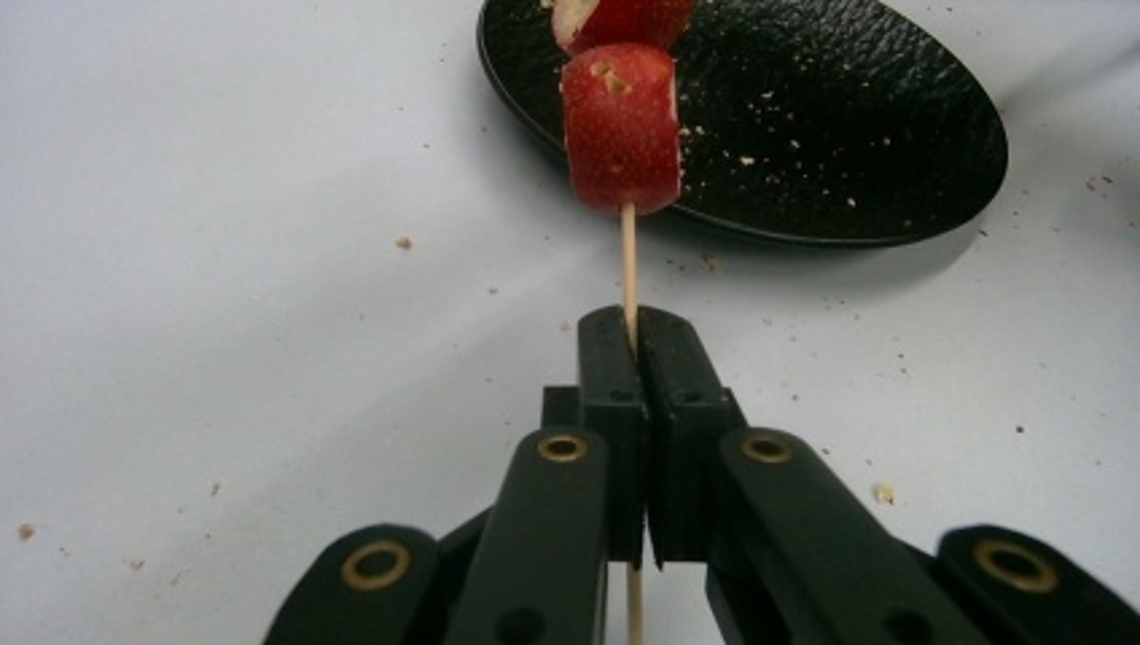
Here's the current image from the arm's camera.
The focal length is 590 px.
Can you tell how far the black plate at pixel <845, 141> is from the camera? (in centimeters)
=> 22.7 centimeters
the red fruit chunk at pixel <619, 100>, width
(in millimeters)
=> 18 millimeters
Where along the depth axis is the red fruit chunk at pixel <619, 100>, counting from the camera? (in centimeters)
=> 9.4 centimeters
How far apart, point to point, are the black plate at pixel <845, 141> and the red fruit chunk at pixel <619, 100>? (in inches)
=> 6.7 inches
